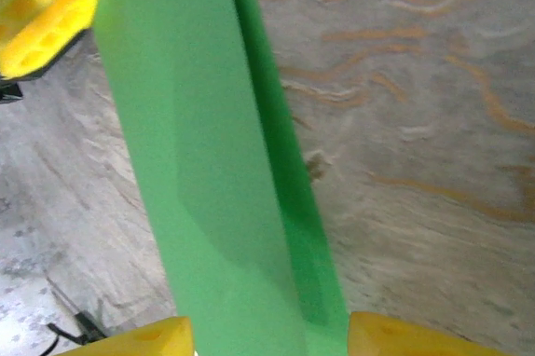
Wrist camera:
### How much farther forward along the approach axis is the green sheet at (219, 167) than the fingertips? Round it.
5 cm

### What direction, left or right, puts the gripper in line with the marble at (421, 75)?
Right

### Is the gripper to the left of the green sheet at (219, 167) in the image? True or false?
False

